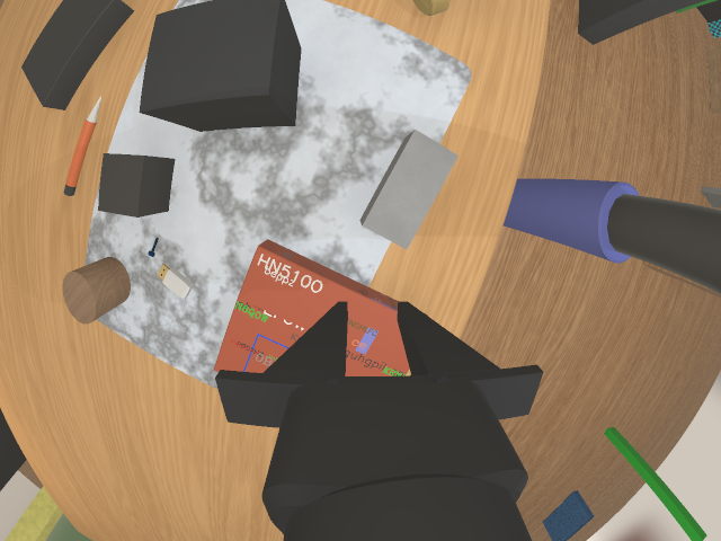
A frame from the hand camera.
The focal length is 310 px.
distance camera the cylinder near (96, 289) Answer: 204 millimetres
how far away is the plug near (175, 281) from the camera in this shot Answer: 248 millimetres
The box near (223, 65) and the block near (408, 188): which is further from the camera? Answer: the block
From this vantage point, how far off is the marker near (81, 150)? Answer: 205 millimetres
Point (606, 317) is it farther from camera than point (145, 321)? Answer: yes
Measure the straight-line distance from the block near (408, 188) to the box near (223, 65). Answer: 145 millimetres
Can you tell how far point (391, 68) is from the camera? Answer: 218 millimetres
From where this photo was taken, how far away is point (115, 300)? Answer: 233 millimetres
